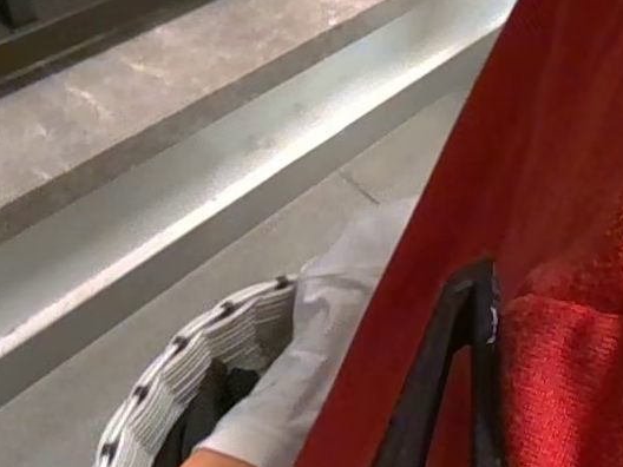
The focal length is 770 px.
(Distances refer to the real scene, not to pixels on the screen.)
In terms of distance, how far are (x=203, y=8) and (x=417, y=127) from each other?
1.337 ft

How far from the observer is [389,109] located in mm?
1036

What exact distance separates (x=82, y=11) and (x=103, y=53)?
0.155 feet

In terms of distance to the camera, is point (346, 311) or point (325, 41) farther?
point (325, 41)

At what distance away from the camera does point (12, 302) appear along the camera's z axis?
0.75 meters

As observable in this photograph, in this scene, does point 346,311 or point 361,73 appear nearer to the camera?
point 346,311

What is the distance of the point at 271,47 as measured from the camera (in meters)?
0.76

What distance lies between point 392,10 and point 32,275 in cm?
45.2

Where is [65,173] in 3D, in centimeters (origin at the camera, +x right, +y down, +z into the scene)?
(-18.5, -4.3, 65.4)

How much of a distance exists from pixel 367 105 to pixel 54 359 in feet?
1.53

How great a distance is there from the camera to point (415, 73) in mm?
1048

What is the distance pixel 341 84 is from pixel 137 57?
0.28 meters

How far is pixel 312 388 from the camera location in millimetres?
485

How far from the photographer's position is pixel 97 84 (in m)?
0.70

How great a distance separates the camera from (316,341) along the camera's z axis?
50.2cm

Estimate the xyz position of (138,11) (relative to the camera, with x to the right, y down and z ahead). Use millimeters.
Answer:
(-141, -188, 725)

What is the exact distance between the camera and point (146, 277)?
0.87 meters

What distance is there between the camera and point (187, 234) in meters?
0.86

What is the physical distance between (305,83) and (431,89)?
0.27m

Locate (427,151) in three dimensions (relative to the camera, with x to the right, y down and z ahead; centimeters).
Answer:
(16.4, -11.3, 107.6)
